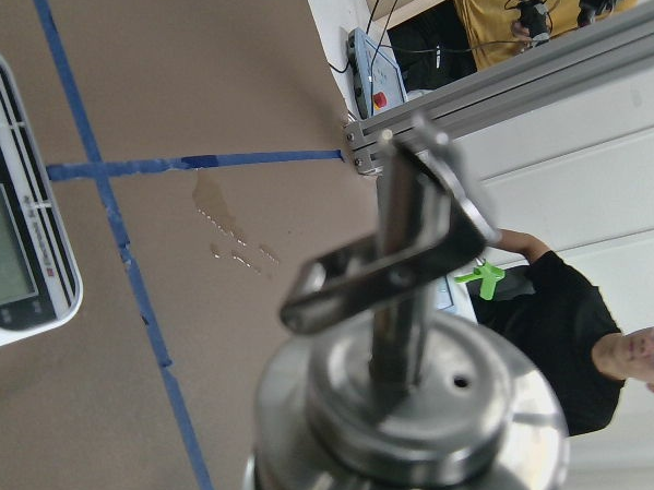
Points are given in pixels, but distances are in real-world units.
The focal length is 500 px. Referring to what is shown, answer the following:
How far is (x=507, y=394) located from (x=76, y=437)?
219mm

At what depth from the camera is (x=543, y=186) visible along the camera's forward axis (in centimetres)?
231.6

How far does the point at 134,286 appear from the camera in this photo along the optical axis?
312mm

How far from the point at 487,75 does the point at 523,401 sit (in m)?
0.474

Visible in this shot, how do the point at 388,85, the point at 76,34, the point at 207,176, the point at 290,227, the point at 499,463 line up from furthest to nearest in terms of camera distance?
the point at 388,85
the point at 290,227
the point at 207,176
the point at 76,34
the point at 499,463

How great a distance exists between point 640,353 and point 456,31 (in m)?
1.045

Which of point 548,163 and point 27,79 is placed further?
point 548,163

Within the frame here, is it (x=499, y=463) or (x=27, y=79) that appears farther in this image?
(x=27, y=79)

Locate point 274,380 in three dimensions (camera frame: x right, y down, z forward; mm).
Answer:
(-17, 44, 163)

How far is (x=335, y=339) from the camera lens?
0.523ft

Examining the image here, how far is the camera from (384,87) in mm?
1082

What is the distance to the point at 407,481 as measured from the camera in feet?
0.437

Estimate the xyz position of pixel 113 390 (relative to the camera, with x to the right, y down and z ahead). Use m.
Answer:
(-0.119, 0.081, 0.282)

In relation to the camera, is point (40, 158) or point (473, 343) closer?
point (473, 343)

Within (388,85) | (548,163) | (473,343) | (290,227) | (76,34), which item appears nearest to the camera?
(473,343)

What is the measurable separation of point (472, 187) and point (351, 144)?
1.719ft

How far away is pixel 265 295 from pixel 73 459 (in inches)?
7.75

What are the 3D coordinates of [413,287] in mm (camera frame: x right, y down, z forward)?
(22, 11, 129)

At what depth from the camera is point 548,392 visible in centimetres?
16.2

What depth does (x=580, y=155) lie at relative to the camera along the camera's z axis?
7.255 feet

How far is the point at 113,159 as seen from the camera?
32.3 cm

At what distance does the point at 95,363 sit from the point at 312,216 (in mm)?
286

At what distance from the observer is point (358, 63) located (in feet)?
3.290
